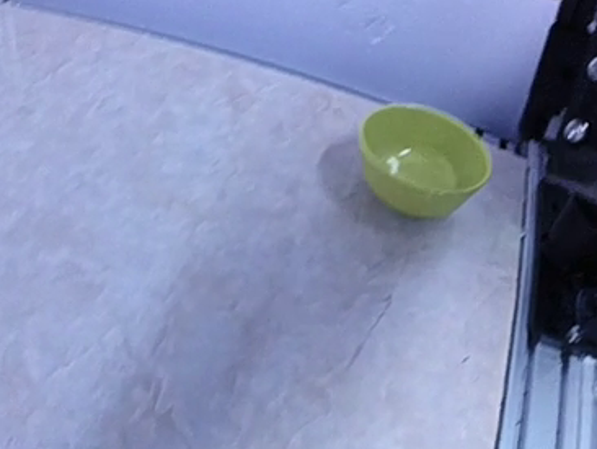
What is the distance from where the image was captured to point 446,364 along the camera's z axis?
0.379m

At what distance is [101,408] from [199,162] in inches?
9.08

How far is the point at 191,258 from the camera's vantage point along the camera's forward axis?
40.9 cm

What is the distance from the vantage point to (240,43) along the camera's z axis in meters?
0.692

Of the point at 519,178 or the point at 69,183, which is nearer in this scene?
the point at 69,183

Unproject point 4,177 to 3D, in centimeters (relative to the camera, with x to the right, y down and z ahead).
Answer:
(-24.5, -4.4, 43.9)

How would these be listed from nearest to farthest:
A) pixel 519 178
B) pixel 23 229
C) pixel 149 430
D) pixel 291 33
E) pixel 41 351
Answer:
1. pixel 149 430
2. pixel 41 351
3. pixel 23 229
4. pixel 519 178
5. pixel 291 33

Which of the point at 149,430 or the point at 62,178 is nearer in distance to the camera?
the point at 149,430

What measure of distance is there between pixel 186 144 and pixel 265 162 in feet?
0.232

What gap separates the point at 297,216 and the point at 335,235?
0.111 feet

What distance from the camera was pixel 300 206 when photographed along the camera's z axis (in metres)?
0.462

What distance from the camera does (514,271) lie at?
450 millimetres

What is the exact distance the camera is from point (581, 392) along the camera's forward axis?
37.5cm

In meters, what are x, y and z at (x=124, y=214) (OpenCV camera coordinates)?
(-0.133, -0.009, 0.428)

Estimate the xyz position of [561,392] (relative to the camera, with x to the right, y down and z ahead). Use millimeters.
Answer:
(192, 119, 377)

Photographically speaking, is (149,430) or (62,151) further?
(62,151)

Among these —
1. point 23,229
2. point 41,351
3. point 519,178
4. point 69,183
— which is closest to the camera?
point 41,351

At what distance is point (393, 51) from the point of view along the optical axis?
0.635 m

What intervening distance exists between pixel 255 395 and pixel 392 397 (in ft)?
0.290

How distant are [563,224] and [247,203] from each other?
25.6cm

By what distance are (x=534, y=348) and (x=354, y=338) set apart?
14.0 centimetres

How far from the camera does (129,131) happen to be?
49.7cm

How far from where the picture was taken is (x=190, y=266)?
40.4 centimetres
